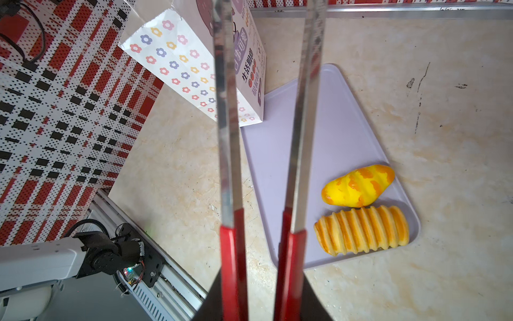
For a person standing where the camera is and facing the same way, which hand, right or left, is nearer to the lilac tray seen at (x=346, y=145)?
right
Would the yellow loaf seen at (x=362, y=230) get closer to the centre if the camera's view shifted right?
yes
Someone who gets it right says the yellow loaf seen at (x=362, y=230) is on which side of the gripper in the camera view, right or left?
right
